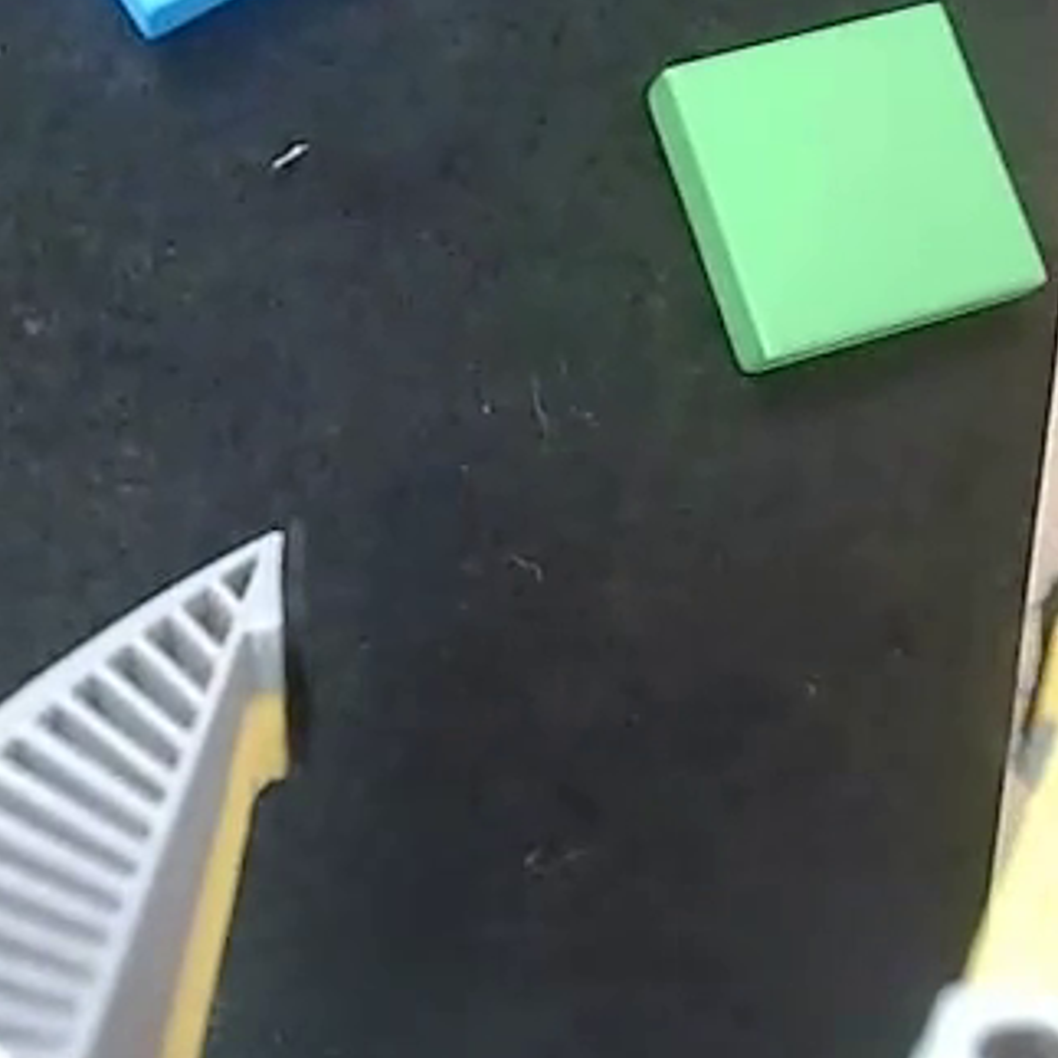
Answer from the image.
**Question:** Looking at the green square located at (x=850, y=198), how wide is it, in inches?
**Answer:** roughly 1.4 inches

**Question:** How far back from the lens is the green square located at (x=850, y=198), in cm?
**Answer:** About 16.6 centimeters from the camera.

